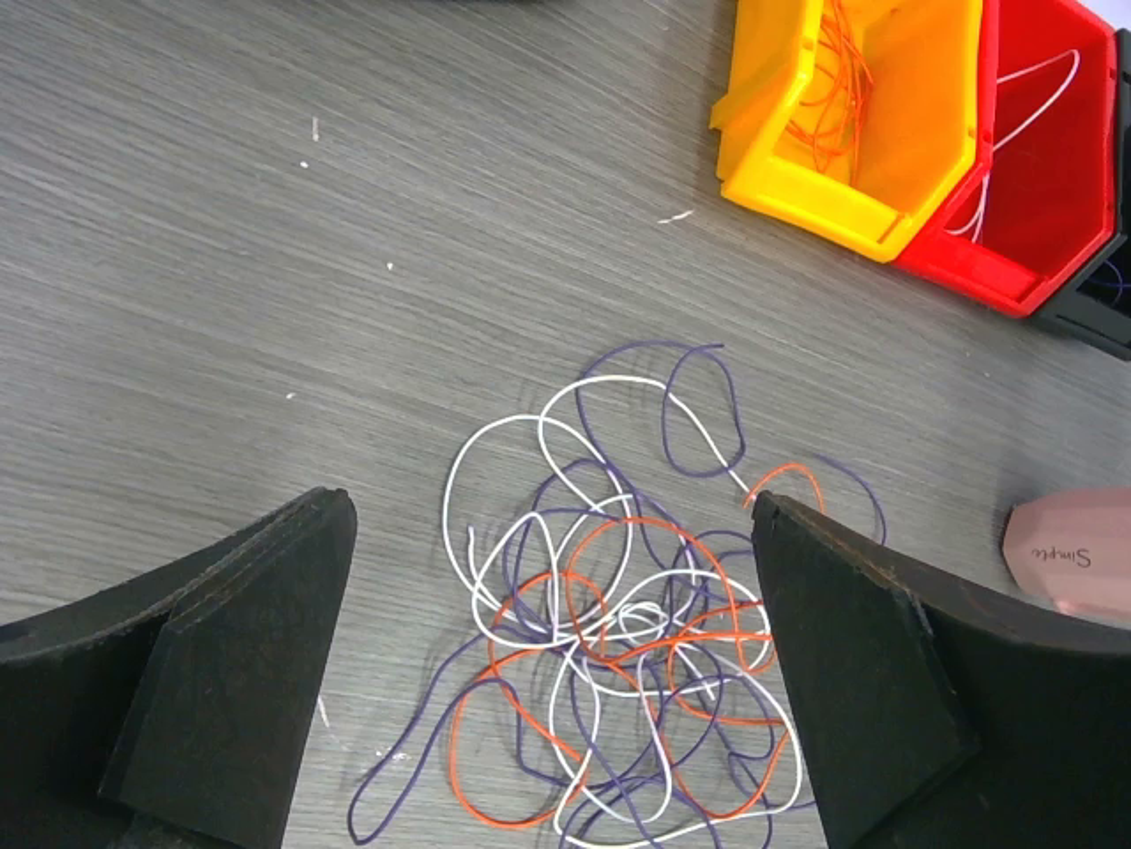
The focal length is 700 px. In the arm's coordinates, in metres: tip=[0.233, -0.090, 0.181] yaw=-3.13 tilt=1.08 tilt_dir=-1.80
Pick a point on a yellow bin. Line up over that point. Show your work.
Yellow bin: at (916, 140)
Where the gripper would land: (396, 524)
Gap right in the image ≈ 0.270 m
Gap up in the image ≈ 0.213 m
Image right, in the arm's axes = (cos(yaw), sin(yaw)) = (cos(-3.13), sin(-3.13)) = (-1.000, -0.012)
Image up, in the arm's axes = (-sin(yaw), cos(yaw)) = (0.012, -1.000)
Move = gap right × image right + gap up × image up = 0.270 × (-1.000, -0.012) + 0.213 × (0.012, -1.000) = (-0.267, -0.216) m
Goal = tip + move = (0.233, -0.090) + (-0.267, -0.216) = (-0.034, -0.306) m
Distance to move = √((-0.267)² + (-0.216)²) = 0.343 m
Lined up already (within 0.02 m)? 0.343 ≥ 0.02, so no
